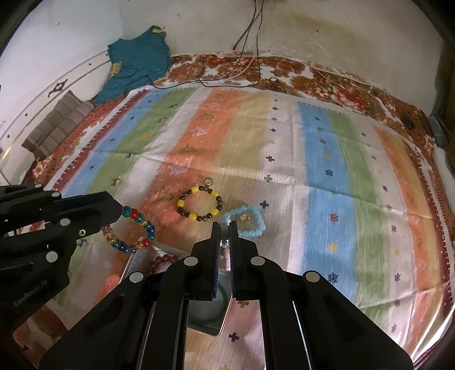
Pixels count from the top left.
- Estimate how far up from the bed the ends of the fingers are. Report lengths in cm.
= 14.7
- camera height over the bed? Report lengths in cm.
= 27.4
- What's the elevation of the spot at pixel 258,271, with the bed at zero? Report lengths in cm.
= 19.3
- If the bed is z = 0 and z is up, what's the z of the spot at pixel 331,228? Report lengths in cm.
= 0.0
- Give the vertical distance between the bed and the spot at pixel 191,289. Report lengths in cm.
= 19.7
